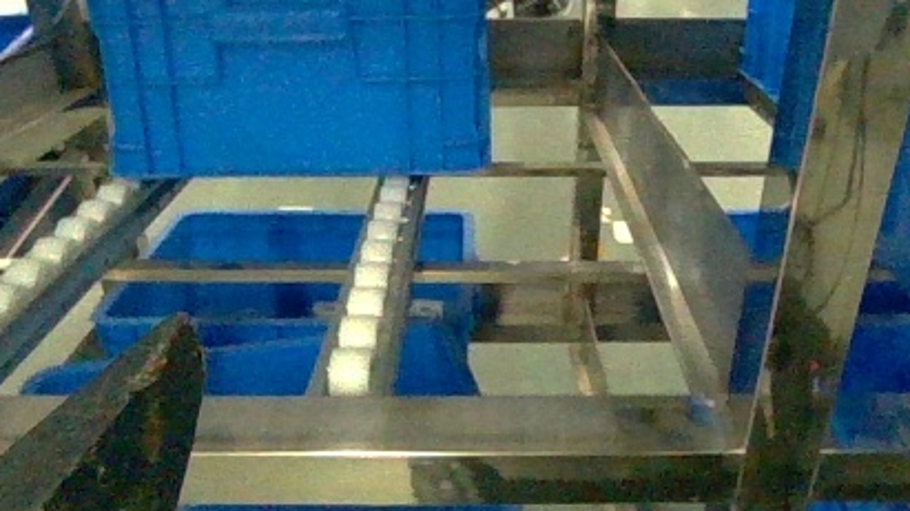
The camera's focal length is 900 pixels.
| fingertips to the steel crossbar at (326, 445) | 0.094 metres left, 0.284 metres down, 0.234 metres forward. |
